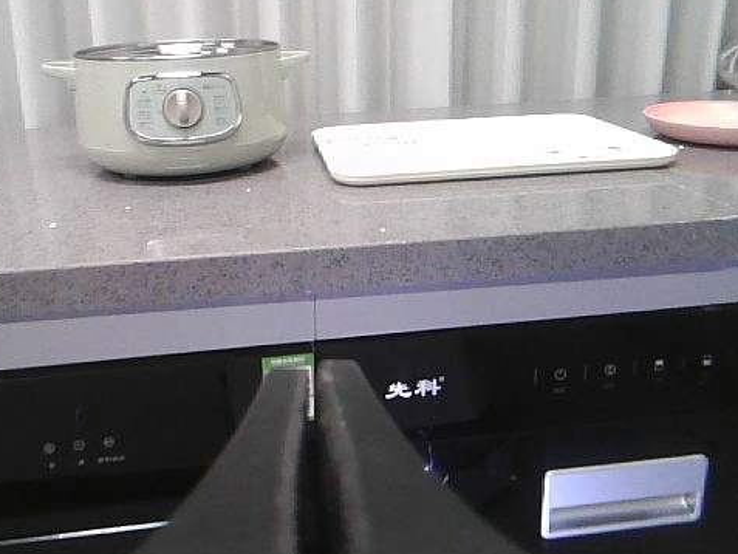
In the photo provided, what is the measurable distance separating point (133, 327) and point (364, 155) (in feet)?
1.237

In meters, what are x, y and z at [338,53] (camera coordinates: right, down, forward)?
(-0.048, -0.354, 1.186)

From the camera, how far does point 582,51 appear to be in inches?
48.72

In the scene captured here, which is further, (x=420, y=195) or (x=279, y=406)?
(x=420, y=195)

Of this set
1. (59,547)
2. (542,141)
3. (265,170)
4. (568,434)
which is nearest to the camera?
(59,547)

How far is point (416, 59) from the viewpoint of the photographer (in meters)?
1.210

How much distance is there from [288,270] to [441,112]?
2.144 ft

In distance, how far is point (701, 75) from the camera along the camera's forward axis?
1326 millimetres

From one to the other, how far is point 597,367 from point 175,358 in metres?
0.372

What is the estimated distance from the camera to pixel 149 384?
0.629 meters

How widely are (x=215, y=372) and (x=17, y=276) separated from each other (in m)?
0.176

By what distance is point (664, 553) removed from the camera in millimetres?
801

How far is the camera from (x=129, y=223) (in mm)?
671

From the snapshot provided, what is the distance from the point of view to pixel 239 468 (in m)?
0.087

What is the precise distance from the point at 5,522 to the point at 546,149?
2.220 feet

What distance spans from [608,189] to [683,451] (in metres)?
0.254

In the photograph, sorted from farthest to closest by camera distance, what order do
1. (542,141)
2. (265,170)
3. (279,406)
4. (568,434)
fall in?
(542,141) → (265,170) → (568,434) → (279,406)

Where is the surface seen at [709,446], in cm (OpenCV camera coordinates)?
(31.7, 15.7, 76.4)

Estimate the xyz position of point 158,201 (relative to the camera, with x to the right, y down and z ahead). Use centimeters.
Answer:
(-20.7, -7.3, 73.4)

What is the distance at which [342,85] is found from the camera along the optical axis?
120.2cm

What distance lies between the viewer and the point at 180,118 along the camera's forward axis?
2.453 feet

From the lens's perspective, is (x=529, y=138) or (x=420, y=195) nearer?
(x=420, y=195)
